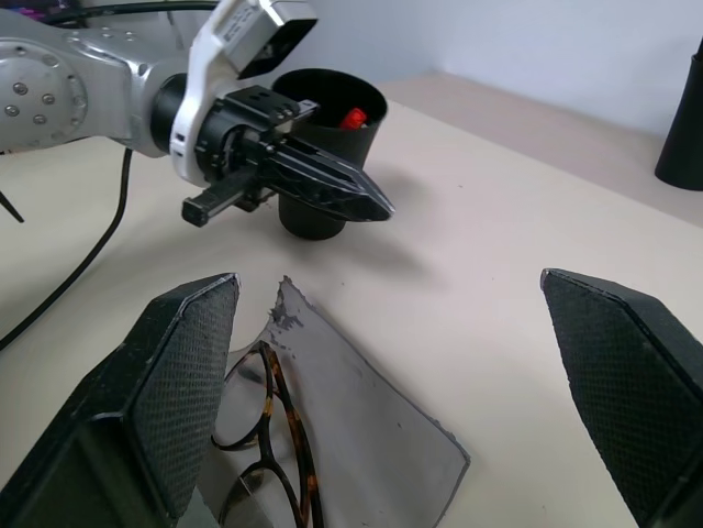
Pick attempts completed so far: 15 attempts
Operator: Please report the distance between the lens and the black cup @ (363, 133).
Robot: Looks like 289 mm.
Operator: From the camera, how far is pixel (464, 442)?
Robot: The camera is 212 mm from pixel (464, 442).
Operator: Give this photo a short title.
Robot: Robot arm over a cluttered table
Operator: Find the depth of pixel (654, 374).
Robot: Roughly 64 mm from the viewpoint.
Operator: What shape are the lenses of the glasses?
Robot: The lenses are rounded.
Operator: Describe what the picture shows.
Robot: A robot arm with a black gripper reaches over a pale table holding a black cup, a grey cloth and a pair of tortoiseshell glasses, with another gripper's jaws in the foreground.
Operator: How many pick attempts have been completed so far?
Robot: 15 attempts
